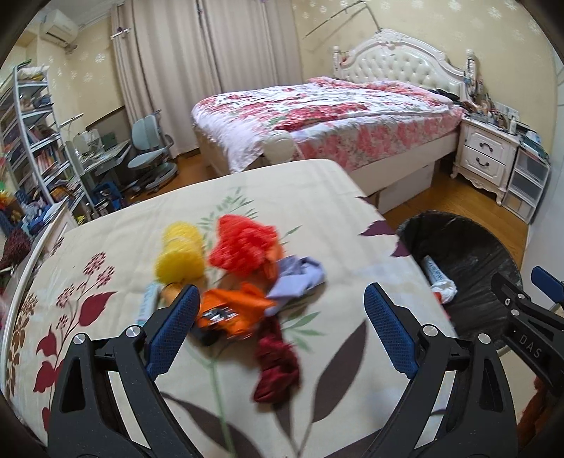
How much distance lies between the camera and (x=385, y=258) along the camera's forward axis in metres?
0.208

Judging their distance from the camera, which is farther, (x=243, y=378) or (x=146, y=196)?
(x=146, y=196)

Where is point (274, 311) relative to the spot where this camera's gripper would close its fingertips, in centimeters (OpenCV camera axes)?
(-0.7, 3.4, 4.0)

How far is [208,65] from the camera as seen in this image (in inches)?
81.24

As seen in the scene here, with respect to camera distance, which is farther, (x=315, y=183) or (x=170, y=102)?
(x=170, y=102)

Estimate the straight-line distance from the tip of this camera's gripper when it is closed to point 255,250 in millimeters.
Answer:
51

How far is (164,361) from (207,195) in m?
0.322

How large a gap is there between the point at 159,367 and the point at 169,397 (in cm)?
11.4

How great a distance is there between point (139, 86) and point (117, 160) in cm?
111.0

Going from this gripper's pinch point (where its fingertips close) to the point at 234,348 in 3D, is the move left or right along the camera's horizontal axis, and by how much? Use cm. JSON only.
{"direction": "left", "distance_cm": 3.9}

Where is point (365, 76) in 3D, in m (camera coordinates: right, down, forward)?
(0.989, -1.810, 2.018)

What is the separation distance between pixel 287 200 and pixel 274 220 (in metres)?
0.047

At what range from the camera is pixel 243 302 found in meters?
0.143

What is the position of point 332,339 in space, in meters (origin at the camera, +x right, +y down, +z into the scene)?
(0.039, 0.088, 0.152)

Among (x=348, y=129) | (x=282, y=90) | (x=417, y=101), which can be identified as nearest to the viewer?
(x=348, y=129)

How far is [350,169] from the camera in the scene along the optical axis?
80.9 cm

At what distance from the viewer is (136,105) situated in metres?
1.887

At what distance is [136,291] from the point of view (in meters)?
0.210

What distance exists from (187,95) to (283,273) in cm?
287.6

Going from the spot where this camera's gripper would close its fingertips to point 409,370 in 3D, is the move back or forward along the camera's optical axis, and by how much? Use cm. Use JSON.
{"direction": "back", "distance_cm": 7.5}

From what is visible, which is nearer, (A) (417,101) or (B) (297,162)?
(B) (297,162)

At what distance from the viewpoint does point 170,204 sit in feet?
1.171

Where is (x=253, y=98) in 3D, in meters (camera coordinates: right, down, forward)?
(-0.248, -1.083, 1.580)

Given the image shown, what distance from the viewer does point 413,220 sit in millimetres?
333

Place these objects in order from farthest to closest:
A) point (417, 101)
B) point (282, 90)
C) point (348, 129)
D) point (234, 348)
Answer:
point (282, 90) → point (417, 101) → point (348, 129) → point (234, 348)

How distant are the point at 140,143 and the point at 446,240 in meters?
2.730

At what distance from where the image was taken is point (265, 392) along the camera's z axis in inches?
4.50
